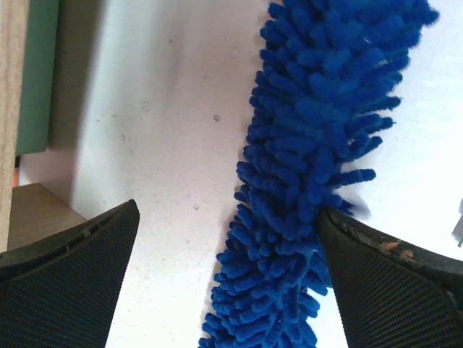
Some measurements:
The lateral correction needed for the fluff at (x=318, y=181) is to the right.
The remaining forward travel before the fingers are even with the fluff at (x=318, y=181) is 1.5 cm.
